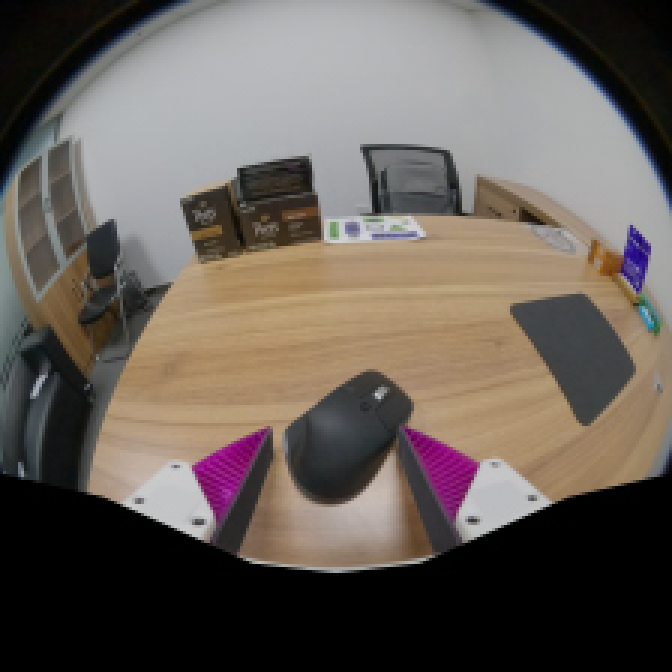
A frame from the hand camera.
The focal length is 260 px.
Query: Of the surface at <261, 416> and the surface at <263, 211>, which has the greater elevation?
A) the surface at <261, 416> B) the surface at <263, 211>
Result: B)
